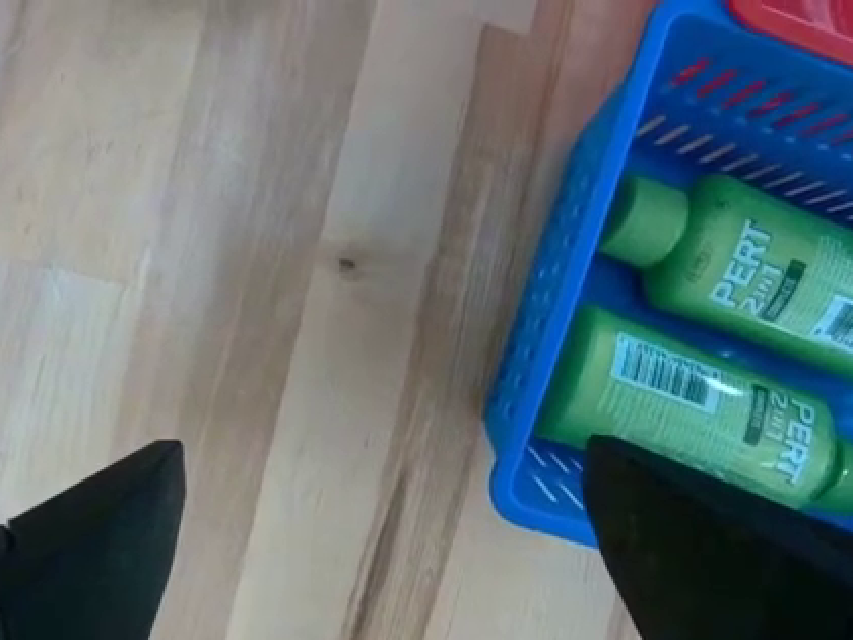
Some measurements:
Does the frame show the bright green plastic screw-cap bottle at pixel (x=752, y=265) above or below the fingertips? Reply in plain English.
In the frame, the bright green plastic screw-cap bottle at pixel (x=752, y=265) is above the fingertips.
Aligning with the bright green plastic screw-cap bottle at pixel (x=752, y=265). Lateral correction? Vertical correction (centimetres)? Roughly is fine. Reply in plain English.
Needs 10 cm to the right and 2 cm up to point at the bright green plastic screw-cap bottle at pixel (x=752, y=265).
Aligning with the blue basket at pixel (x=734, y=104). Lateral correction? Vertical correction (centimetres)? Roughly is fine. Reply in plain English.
Needs 8 cm to the right and 6 cm up to point at the blue basket.
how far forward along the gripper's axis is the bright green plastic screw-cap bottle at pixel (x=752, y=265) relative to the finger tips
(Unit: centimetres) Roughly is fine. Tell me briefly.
7 cm along the approach axis.
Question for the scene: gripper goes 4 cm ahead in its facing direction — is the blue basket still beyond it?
Yes
